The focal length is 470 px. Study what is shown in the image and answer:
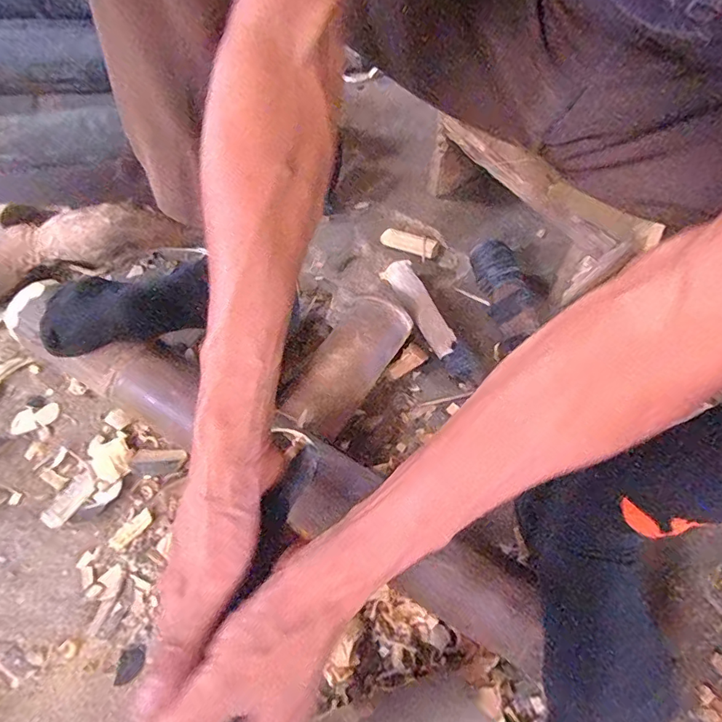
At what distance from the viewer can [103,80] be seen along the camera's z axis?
0.64 meters

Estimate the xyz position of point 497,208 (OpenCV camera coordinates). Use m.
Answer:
(0.175, -0.194, 0.600)

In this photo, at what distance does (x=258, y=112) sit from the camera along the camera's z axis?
0.26 m

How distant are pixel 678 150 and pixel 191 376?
40.1 cm

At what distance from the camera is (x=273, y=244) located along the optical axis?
268 millimetres

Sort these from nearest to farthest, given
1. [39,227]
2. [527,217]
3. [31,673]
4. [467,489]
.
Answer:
[467,489] < [31,673] < [39,227] < [527,217]

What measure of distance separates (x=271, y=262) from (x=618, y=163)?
292 millimetres

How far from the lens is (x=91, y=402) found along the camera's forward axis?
0.47m

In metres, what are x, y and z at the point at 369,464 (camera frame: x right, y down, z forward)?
(0.008, 0.097, 0.443)

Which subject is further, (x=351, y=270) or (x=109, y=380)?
(x=351, y=270)

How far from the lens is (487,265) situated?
508 mm

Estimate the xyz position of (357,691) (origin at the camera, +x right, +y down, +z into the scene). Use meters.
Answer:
(-0.002, 0.229, 0.325)

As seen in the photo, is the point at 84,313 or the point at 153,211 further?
the point at 153,211

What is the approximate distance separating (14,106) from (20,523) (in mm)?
542

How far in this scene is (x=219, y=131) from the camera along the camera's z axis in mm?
259

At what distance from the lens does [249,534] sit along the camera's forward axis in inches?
10.01

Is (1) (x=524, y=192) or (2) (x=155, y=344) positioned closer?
(2) (x=155, y=344)

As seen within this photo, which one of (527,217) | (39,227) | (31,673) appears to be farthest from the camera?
(527,217)

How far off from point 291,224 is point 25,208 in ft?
1.51

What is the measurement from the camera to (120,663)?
1.177 feet

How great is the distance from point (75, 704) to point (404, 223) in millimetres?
562

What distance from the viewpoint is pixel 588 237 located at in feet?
1.51

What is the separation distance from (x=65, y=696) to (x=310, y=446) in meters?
0.26
